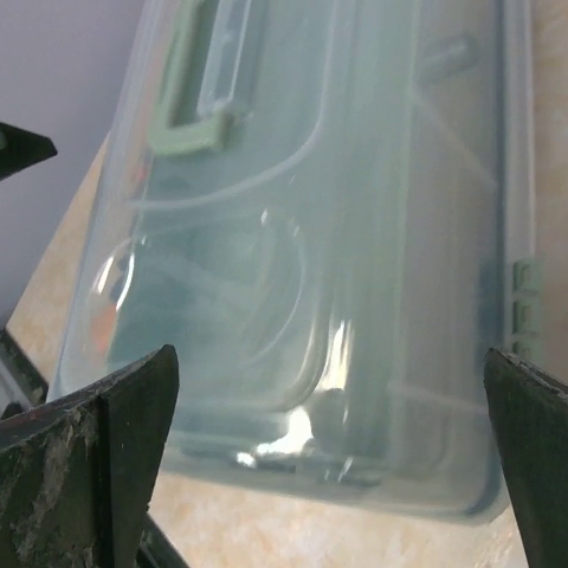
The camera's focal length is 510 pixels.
if the hand moves 0.062 meters straight ahead, does it still fall short of the translucent lid
Answer yes or no.
No.

Say whether the green handle is less than 0.07 meters from the pincer tips. Answer yes or no.
No.

The translucent lid — left of the gripper or not? Answer yes or no.
Yes.

